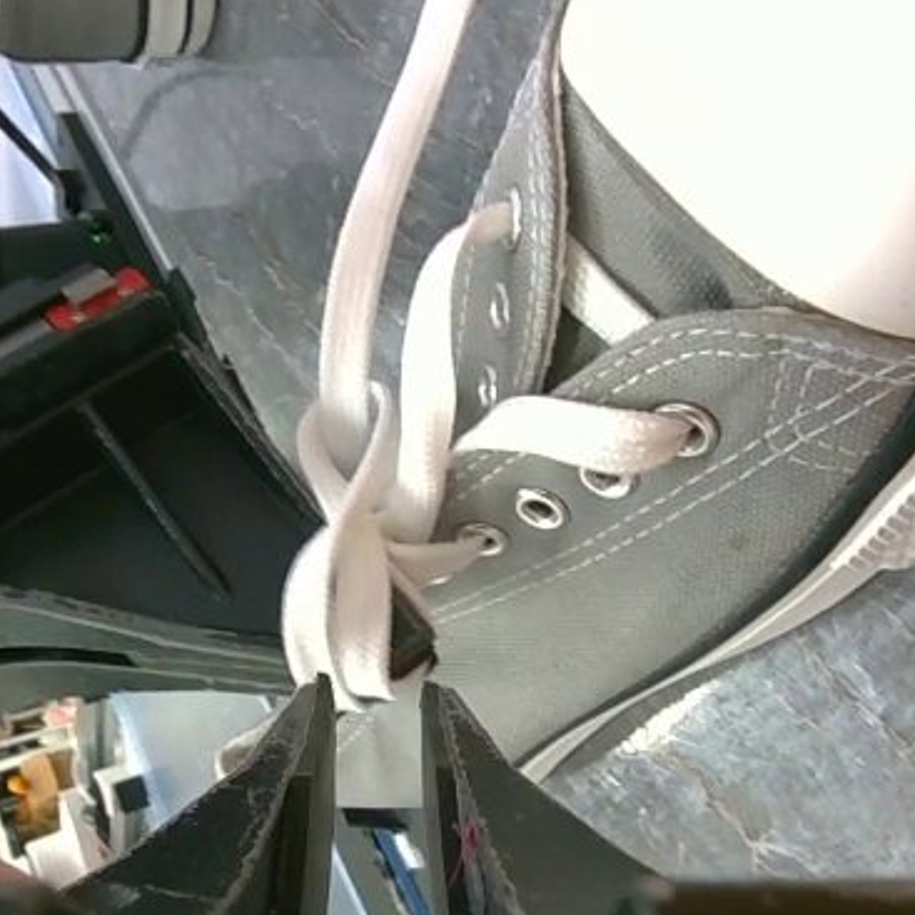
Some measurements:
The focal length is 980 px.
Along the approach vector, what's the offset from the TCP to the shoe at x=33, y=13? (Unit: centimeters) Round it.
25
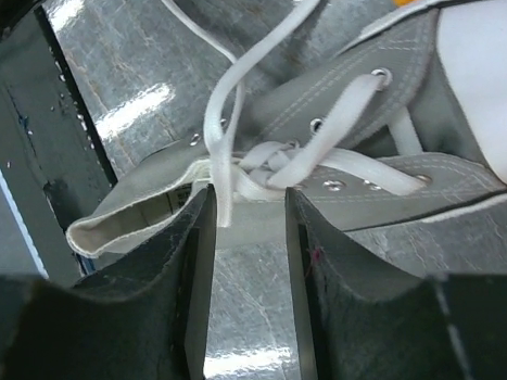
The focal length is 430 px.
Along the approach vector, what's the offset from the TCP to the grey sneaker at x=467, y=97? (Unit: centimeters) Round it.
3
